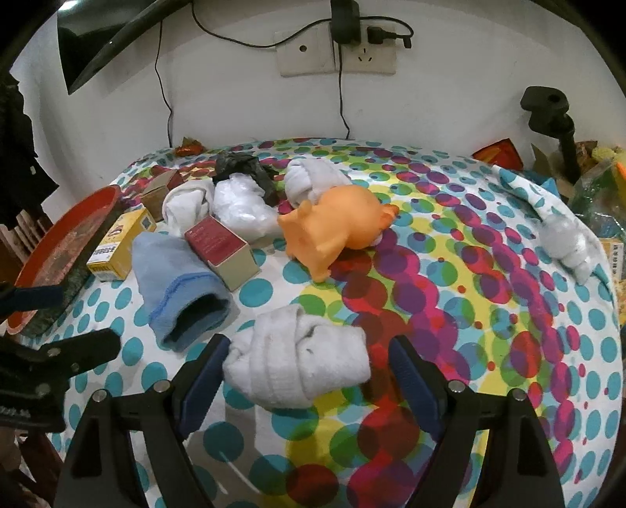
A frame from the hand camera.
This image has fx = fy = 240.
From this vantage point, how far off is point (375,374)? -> 12.0 centimetres
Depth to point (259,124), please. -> 35.6 centimetres
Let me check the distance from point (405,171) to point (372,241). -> 15.8 centimetres
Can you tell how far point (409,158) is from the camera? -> 28.5 centimetres
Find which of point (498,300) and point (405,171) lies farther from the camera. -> Point (405,171)
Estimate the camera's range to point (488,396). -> 6.1 centimetres
